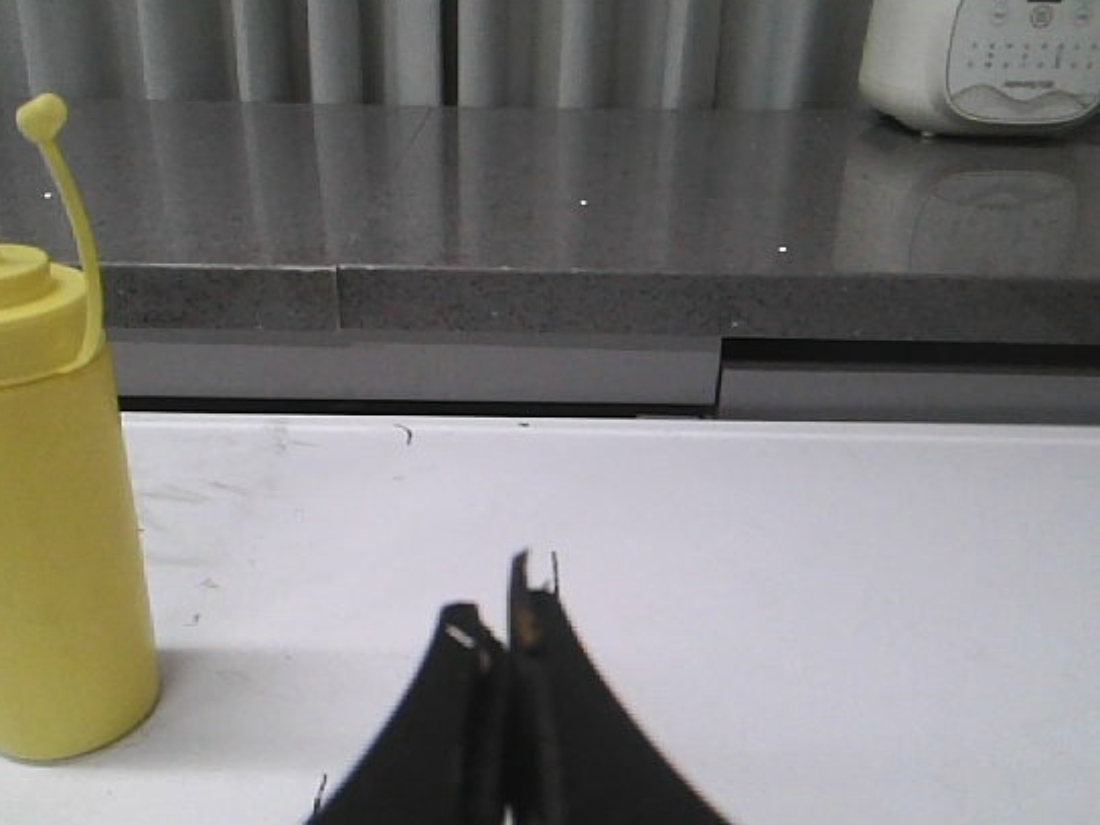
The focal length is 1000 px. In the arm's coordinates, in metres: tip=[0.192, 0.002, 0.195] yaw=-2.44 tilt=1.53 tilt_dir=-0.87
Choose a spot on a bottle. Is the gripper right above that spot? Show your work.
Bottle: at (25, 497)
Where the gripper would land: below the image
Offset right in the image ≈ -0.147 m
Offset up in the image ≈ 0.175 m
Image right, in the arm's axes = (cos(yaw), sin(yaw)) = (cos(-2.44), sin(-2.44)) = (-0.764, -0.645)
Image up, in the arm's axes = (-sin(yaw), cos(yaw)) = (0.645, -0.764)
Move = offset right × image right + offset up × image up = -0.147 × (-0.764, -0.645) + 0.175 × (0.645, -0.764) = (0.225, -0.039) m
Target = tip + move = (0.192, 0.002) + (0.225, -0.039) = (0.417, -0.037) m
Length of the move = √(0.225² + (-0.039)²) = 0.228 m
Lined up (within 0.02 m)? 0.228 ≥ 0.02, so no
